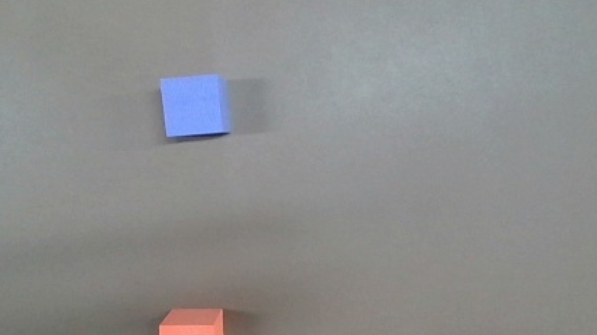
The blue block @ (x=194, y=100) has a width of 6.5cm.
From the blue block @ (x=194, y=100) to the orange block @ (x=191, y=332) it is 25.1cm.
